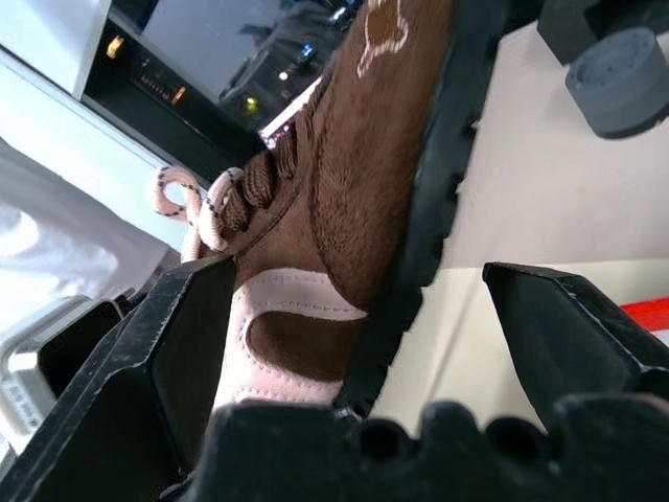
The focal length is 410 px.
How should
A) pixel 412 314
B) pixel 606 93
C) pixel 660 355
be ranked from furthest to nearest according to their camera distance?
pixel 606 93, pixel 412 314, pixel 660 355

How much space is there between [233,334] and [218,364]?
2.8cm

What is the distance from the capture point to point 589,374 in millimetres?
66

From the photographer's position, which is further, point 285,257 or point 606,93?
point 606,93

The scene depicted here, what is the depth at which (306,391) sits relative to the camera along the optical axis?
0.11 meters

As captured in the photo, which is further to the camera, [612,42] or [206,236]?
[612,42]

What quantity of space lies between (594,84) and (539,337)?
338 millimetres

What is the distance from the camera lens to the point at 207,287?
81 mm

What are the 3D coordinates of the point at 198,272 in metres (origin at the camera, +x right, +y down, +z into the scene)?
(-0.025, 0.004, 0.079)

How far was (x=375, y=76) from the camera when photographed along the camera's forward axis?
0.310 feet

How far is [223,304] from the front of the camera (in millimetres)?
90

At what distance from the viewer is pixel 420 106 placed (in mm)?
91

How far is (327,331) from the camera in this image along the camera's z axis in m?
0.11

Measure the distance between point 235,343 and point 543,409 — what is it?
0.08 metres

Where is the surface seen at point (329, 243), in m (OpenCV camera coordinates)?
(0.000, -0.002, 0.101)

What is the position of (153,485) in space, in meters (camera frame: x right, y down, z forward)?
(-0.027, 0.036, 0.063)

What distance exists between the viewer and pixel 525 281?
8.4 cm

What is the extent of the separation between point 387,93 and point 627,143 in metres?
0.32

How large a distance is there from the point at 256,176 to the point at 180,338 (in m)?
0.07

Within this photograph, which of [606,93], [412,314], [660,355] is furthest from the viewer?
[606,93]

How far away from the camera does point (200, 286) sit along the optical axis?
0.254 feet

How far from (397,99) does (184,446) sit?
0.08 m
